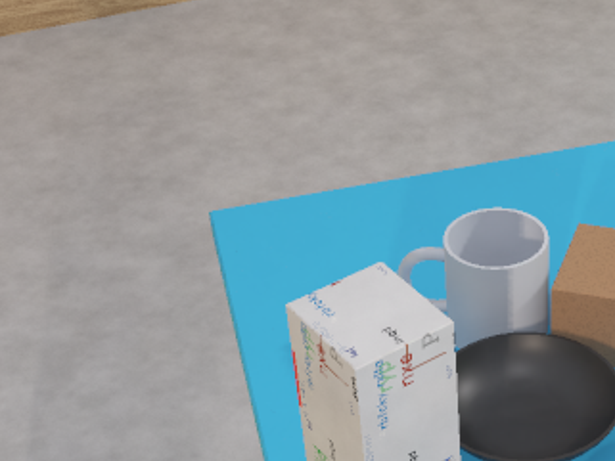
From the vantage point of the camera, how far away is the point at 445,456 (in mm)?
883

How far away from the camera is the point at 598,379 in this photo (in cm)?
105.1

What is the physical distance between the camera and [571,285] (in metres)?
1.069

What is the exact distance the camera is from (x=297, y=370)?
0.883 m

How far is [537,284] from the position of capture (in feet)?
3.553

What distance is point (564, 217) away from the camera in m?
1.253

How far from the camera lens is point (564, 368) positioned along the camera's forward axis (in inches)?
42.24

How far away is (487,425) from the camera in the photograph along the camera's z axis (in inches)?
41.21
